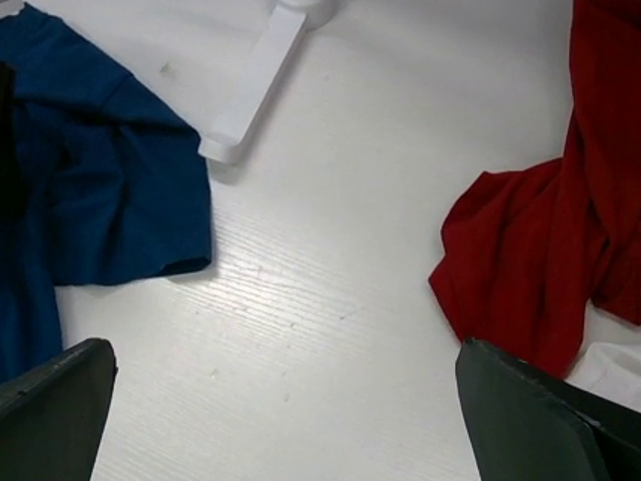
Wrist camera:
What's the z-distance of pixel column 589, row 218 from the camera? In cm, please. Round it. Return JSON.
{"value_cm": 41}
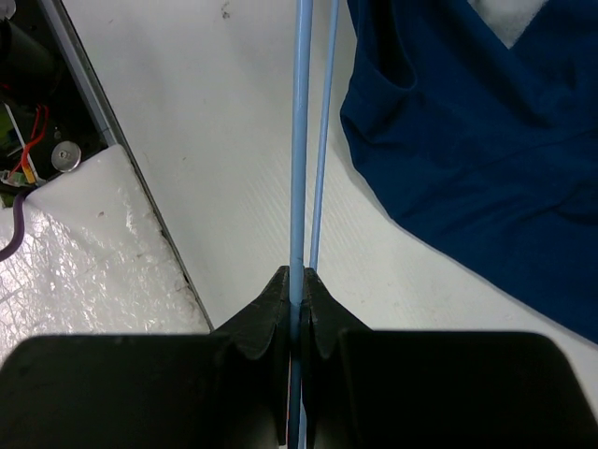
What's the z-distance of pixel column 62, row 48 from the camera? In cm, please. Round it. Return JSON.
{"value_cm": 36}
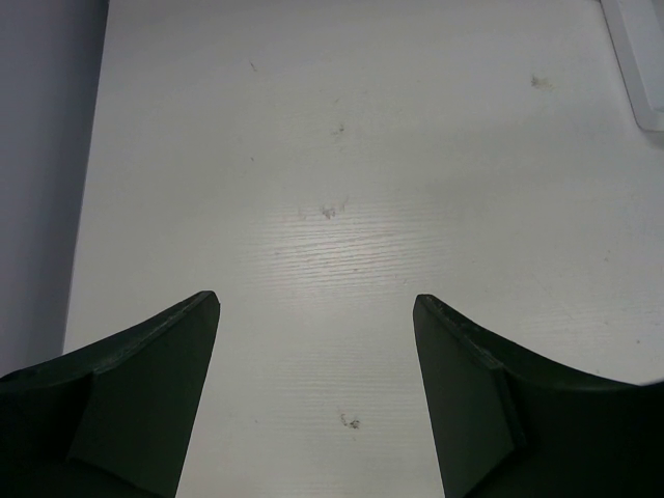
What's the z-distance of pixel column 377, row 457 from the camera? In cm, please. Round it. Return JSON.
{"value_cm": 32}
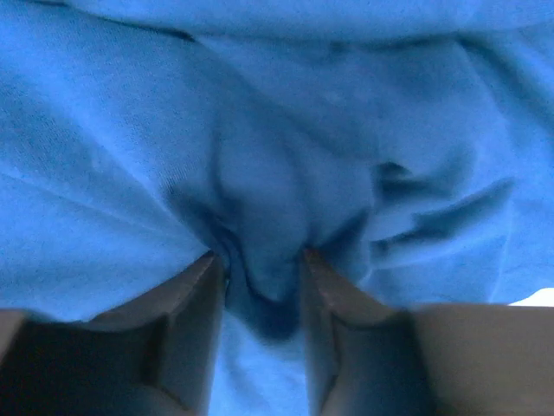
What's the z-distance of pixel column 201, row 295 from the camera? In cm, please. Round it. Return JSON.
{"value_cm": 9}
